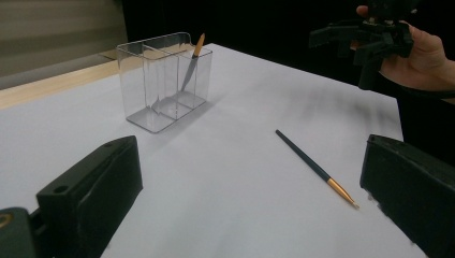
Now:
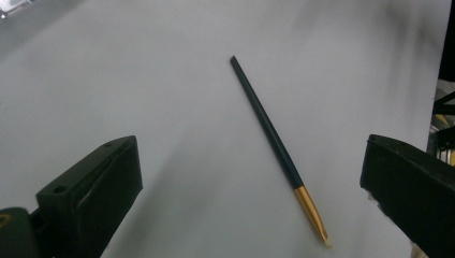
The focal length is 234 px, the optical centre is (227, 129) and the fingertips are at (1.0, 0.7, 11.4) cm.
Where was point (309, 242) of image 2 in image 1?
[342, 208]
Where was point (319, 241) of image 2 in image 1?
[349, 204]
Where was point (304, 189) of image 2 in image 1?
[332, 180]
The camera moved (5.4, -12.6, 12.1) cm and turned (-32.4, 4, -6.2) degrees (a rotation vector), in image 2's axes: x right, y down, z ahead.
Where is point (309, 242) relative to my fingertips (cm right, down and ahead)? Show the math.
Match in image 1: (342, 208)
Lens distortion: small
With the camera's turn undone = (342, 208) rotated by (32.4, -4, 6.2) degrees = (317, 82)
Disparity in y = 82 - 242 = -160 px
Pixels from centre = 82 - 129 = -47 px
Depth = (focal length * move down - pixels from centre * move ahead) / disparity = (234 * (-12.6) - (-47) * 12.1) / (-160) = (-2948.4 - (-568.7)) / (-160) = -2379.7 / (-160) = 14.9 cm
Right of the camera = (x - centre x) * depth / focal length = (309 - 227) * 14.9 / 234 = 5.2 cm
Down from the camera = (y - centre y) * depth / focal length = (242 - 129) * 14.9 / 234 = 7.2 cm
Offset = (right, down, depth) - fingertips = (5.2, 7.2, 14.9) - (1.0, 0.7, 11.4) = (4.2, 6.5, 3.5) cm
Would the fingertips close on that exact spot? no
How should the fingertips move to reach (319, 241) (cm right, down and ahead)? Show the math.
Match in image 1: (349, 204)
Lens distortion: small
With the camera's turn undone = (349, 204) rotated by (32.4, -4, 6.2) degrees = (324, 79)
Disparity in y = 79 - 241 = -162 px
Pixels from centre = 79 - 129 = -50 px
Depth = (focal length * move down - pixels from centre * move ahead) / disparity = (234 * (-12.6) - (-50) * 12.1) / (-162) = (-2948.4 - (-605)) / (-162) = -2343.4 / (-162) = 14.5 cm
Right of the camera = (x - centre x) * depth / focal length = (319 - 227) * 14.5 / 234 = 5.7 cm
Down from the camera = (y - centre y) * depth / focal length = (241 - 129) * 14.5 / 234 = 6.9 cm
Offset = (right, down, depth) - fingertips = (5.7, 6.9, 14.5) - (1.0, 0.7, 11.4) = (4.7, 6.2, 3.1) cm
Would the fingertips close on that exact spot? no
